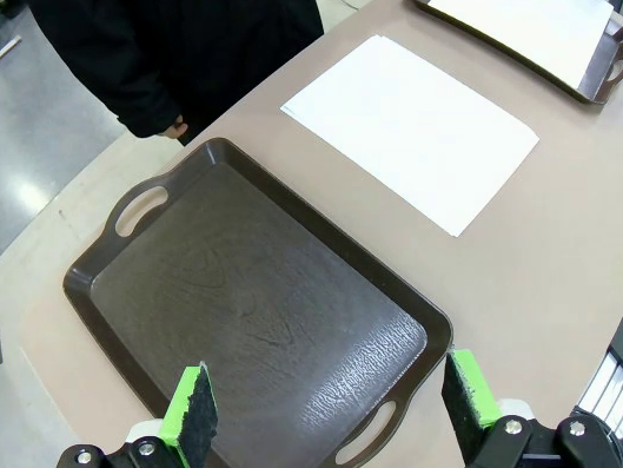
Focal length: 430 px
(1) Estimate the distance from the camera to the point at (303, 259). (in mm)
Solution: 484 millimeters.
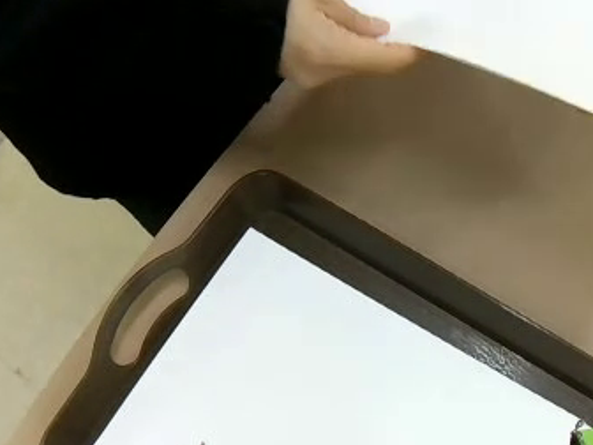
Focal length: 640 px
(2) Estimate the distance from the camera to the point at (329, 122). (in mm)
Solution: 533 millimeters.
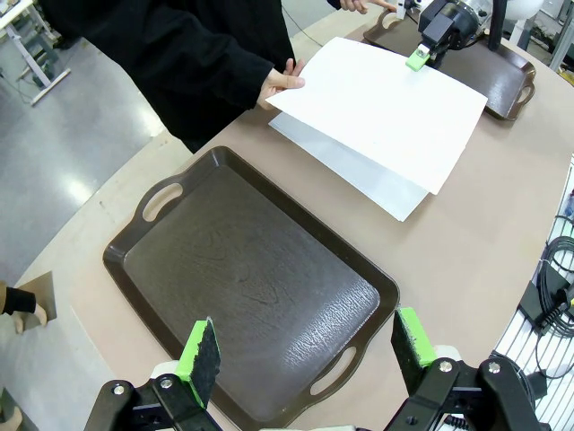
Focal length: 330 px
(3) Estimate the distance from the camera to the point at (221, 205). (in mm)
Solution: 519 millimeters.
